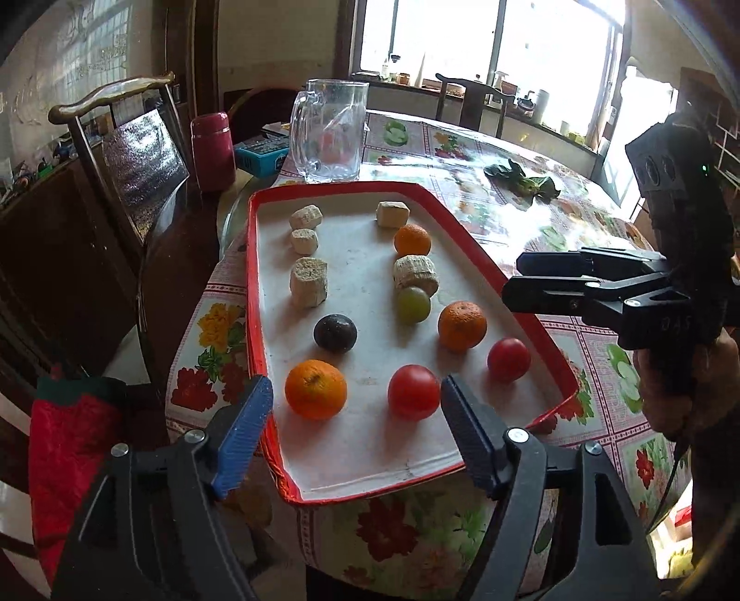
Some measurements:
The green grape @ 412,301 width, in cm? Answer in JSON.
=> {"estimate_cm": 2.6}
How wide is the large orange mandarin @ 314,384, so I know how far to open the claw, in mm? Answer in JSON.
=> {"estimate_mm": 35}
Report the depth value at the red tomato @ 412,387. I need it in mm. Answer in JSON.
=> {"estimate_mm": 149}
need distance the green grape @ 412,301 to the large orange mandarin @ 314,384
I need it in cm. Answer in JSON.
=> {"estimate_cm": 9.8}
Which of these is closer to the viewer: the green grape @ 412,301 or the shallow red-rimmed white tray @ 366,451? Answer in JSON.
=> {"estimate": "shallow red-rimmed white tray"}
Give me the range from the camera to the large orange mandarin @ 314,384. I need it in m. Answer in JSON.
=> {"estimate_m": 0.144}
